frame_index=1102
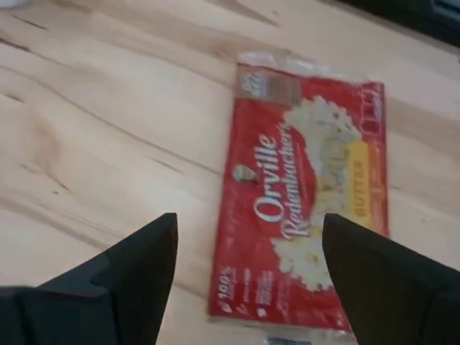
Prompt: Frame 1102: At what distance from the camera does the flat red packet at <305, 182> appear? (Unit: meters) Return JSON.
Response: {"estimate_m": 0.182}

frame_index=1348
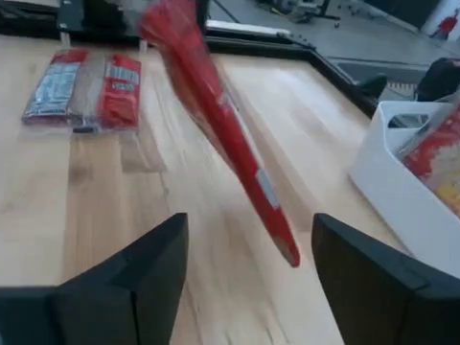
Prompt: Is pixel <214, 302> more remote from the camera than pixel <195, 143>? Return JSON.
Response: {"estimate": false}

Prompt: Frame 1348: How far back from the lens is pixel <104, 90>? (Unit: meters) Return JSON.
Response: {"estimate_m": 0.331}

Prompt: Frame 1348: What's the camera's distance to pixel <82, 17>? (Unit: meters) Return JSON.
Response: {"estimate_m": 0.442}

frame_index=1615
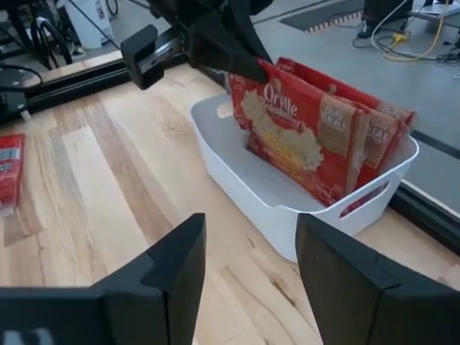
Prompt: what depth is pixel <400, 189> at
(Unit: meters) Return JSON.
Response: {"estimate_m": 0.312}

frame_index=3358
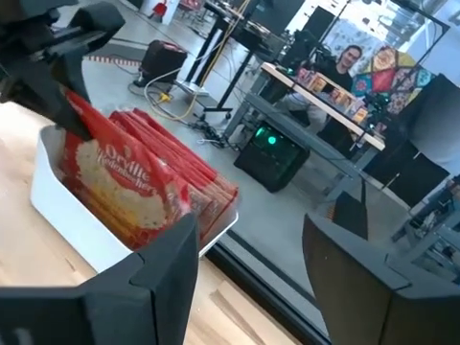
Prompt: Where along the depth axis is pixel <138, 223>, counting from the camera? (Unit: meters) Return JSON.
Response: {"estimate_m": 0.298}

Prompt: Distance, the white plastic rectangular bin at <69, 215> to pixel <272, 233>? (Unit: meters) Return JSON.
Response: {"estimate_m": 1.885}

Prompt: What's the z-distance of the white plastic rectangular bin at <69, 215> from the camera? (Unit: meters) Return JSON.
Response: {"estimate_m": 0.293}

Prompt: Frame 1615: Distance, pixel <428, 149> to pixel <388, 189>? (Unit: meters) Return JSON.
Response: {"estimate_m": 1.673}

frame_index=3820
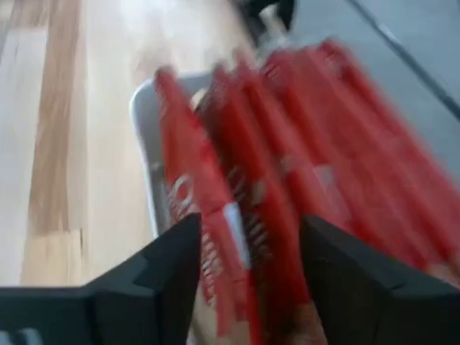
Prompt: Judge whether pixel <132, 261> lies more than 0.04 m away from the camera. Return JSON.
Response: {"estimate": true}

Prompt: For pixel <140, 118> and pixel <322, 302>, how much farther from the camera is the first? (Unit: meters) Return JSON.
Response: {"estimate_m": 0.102}

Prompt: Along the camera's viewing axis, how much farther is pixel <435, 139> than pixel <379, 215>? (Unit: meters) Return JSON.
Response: {"estimate_m": 1.359}

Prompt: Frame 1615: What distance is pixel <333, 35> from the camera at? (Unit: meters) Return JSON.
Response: {"estimate_m": 2.841}

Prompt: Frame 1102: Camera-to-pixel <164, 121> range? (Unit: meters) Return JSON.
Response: {"estimate_m": 0.193}

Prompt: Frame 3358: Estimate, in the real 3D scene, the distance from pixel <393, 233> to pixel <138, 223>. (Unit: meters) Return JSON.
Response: {"estimate_m": 3.235}

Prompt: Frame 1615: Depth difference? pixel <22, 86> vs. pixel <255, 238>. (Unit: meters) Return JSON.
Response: {"estimate_m": 0.253}

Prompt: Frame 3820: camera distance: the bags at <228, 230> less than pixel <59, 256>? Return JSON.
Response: {"estimate": true}

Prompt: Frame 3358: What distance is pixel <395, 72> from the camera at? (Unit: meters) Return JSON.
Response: {"estimate_m": 3.263}

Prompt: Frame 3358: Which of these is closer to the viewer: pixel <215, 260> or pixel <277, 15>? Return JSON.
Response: {"estimate": "pixel <215, 260>"}

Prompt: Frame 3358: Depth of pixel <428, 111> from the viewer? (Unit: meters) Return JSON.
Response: {"estimate_m": 3.419}

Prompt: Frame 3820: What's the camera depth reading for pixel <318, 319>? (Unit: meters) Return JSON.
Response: {"estimate_m": 0.098}

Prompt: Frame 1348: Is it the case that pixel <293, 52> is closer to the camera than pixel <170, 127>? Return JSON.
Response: {"estimate": false}

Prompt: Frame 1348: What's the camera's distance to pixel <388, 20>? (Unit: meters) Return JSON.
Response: {"estimate_m": 5.193}

